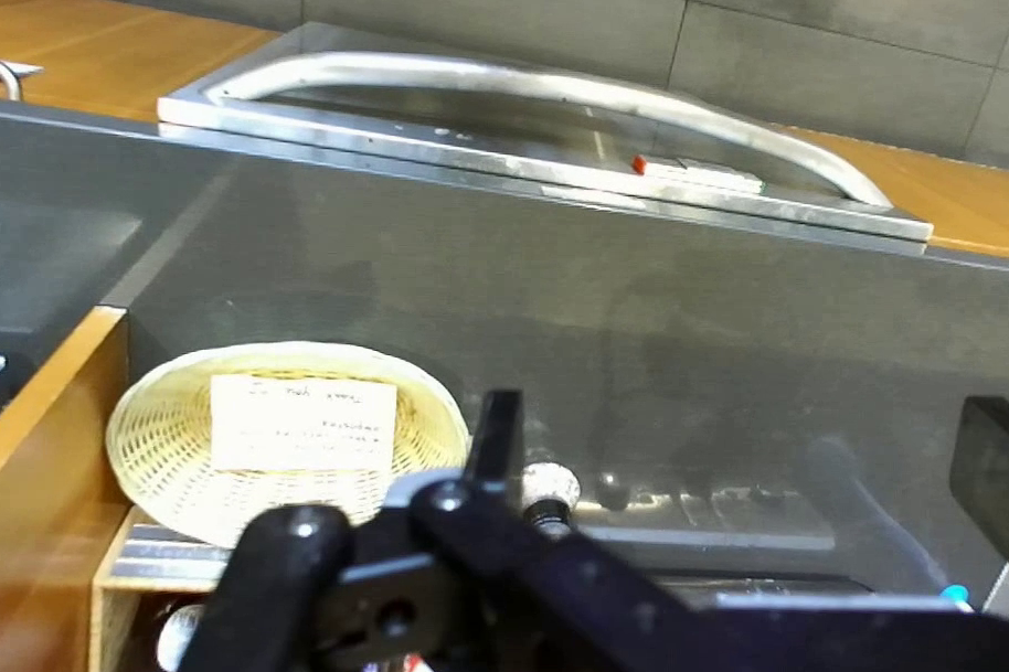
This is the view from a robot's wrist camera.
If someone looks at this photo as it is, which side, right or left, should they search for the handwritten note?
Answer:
Left.
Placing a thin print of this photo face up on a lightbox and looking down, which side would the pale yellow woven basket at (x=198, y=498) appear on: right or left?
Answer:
Left.
